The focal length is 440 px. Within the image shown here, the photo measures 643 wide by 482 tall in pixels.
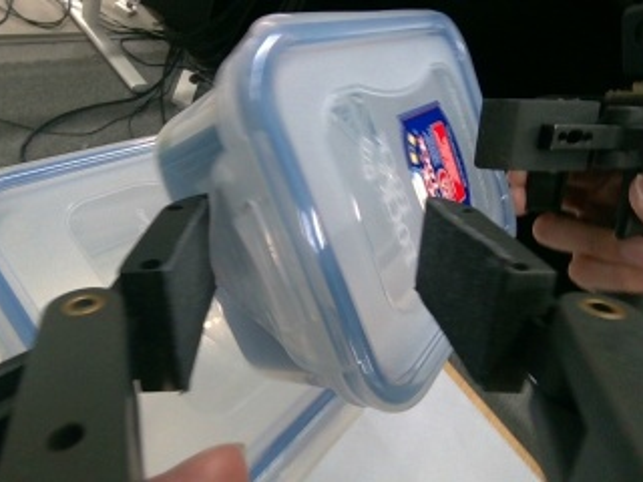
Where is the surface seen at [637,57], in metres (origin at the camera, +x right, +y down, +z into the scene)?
(0.148, -0.086, 0.216)

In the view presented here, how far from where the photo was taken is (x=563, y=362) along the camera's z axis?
0.07 meters

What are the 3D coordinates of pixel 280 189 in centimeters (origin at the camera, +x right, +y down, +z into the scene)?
(-1.1, -1.4, 11.8)

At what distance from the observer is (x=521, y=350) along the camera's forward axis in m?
0.09

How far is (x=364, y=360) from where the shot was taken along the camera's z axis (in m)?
0.13

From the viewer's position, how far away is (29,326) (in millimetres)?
111

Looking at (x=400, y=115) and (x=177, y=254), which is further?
(x=400, y=115)

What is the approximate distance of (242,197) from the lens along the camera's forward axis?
0.12 meters

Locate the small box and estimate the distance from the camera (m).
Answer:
(334, 201), 0.131 m

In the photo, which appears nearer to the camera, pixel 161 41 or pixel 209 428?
pixel 209 428

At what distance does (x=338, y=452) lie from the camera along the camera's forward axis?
0.42 metres

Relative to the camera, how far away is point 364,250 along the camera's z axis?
140 mm

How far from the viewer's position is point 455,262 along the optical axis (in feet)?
0.33

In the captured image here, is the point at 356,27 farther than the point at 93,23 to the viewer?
No

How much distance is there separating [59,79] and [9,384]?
167.9cm

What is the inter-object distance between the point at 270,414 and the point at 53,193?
0.32 meters

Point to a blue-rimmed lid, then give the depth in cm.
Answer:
[33,229], 12.4 cm

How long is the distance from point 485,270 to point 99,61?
1830 millimetres

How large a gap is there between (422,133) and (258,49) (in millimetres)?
77
